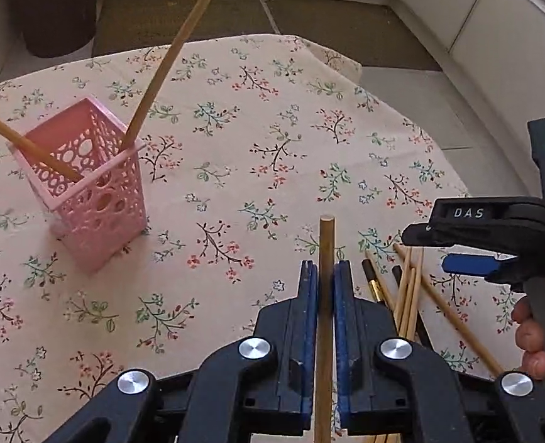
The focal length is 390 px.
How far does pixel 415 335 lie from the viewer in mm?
307

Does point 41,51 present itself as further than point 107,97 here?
Yes

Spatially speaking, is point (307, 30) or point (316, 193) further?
point (307, 30)

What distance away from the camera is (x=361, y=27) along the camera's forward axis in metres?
1.094

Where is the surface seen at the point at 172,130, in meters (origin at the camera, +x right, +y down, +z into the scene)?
(-0.104, -0.090, 0.381)

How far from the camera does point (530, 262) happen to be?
0.182 m

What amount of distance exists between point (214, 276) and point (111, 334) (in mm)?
97

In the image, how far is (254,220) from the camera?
346 millimetres

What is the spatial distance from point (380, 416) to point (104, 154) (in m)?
0.290

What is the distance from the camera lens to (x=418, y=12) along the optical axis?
104.1cm

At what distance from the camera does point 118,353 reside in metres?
0.262

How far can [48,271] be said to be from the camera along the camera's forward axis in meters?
0.283

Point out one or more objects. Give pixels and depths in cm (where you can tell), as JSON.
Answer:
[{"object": "pink basket", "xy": [93, 186], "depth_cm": 22.9}, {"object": "single wooden chopstick", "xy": [324, 371]}]

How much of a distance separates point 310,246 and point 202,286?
101 mm

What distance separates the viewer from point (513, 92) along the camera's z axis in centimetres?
77.2

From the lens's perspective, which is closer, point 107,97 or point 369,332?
point 369,332

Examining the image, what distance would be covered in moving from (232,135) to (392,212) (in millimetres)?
181

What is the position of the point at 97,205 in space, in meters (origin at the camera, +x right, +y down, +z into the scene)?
(-0.120, -0.008, 0.247)
